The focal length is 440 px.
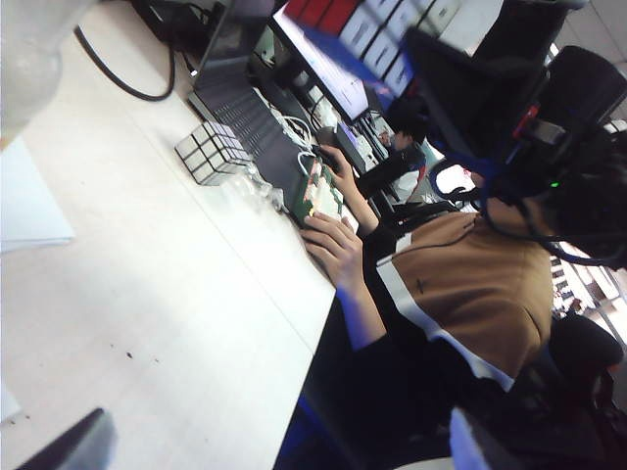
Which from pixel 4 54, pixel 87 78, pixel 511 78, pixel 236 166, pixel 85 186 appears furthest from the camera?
pixel 236 166

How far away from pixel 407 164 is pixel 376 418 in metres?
0.758

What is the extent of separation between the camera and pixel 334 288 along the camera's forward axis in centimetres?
75.5

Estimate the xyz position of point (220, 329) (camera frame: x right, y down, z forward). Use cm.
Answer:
(-9.6, 8.9, 42.2)

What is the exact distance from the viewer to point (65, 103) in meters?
0.420

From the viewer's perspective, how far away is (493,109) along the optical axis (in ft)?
0.852

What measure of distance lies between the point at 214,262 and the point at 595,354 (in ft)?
2.381

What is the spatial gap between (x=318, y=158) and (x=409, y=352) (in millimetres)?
499

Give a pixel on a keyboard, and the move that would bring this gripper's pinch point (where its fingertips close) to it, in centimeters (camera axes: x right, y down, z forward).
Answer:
[253,125], offset (-11.8, -24.2, 72.7)

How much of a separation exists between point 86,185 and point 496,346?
2.037 feet

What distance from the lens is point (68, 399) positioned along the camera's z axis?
0.261 meters

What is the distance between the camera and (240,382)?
1.317 feet

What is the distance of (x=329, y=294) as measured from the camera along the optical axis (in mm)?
716

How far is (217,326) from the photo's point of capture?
0.419 meters

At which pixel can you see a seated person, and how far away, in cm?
(460, 294), 75.2 cm

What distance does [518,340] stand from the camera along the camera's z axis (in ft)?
2.287

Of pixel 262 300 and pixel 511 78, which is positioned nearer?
pixel 511 78

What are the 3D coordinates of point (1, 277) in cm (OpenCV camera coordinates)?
(-19.3, 2.5, 26.8)

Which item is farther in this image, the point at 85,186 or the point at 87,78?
the point at 87,78
